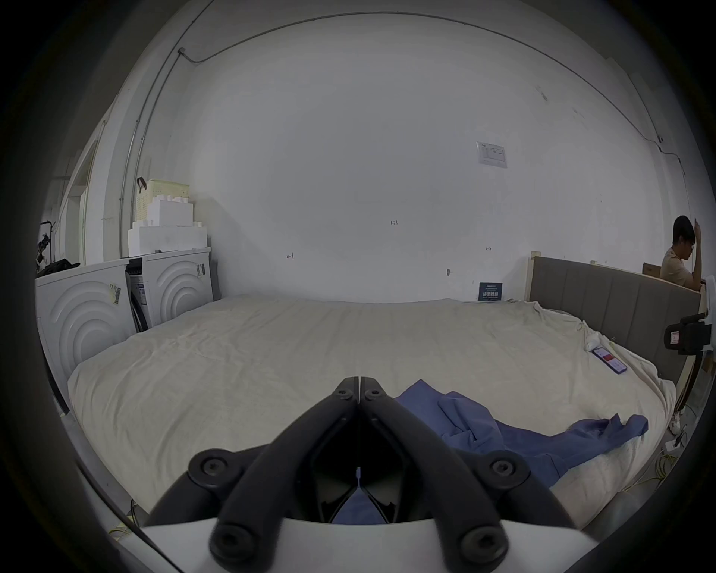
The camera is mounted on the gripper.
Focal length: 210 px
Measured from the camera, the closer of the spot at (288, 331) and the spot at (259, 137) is the spot at (288, 331).
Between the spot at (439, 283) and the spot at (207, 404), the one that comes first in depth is the spot at (207, 404).
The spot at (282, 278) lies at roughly 1.32 meters from the camera.
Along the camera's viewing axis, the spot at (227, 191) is 1.24 meters out.
